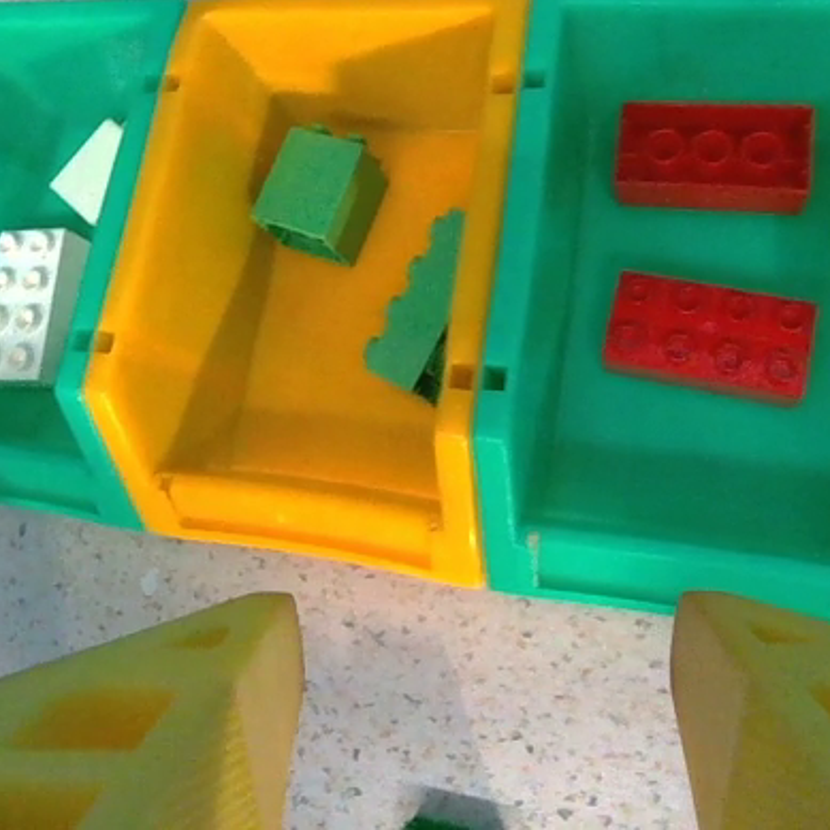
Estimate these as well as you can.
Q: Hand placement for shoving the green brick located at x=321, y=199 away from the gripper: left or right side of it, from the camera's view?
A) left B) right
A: B)
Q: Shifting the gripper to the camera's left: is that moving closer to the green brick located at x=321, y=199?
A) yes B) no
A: A)
